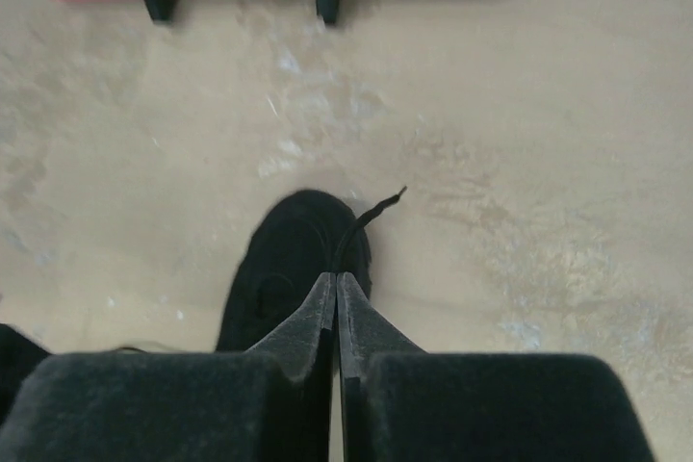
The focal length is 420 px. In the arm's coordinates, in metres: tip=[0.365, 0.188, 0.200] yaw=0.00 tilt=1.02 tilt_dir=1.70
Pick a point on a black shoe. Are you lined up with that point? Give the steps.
Black shoe: at (308, 240)
Going straight down, the gripper lands at: (388, 281)
Error right in the image ≈ -0.046 m
Error up in the image ≈ 0.027 m
Image right, in the arm's axes = (cos(yaw), sin(yaw)) = (cos(0.00), sin(0.00)) = (1.000, 0.000)
Image up, in the arm's axes = (-sin(yaw), cos(yaw)) = (0.000, 1.000)
Move = error right * image right + error up * image up = -0.046 * (1.000, 0.000) + 0.027 * (0.000, 1.000) = (-0.046, 0.027) m
Target = tip + move = (0.365, 0.188) + (-0.046, 0.027) = (0.319, 0.215) m
Distance to move = sqrt((-0.046)^2 + 0.027^2) = 0.053 m
Lined up (within 0.02 m)? 0.053 >= 0.02, so no
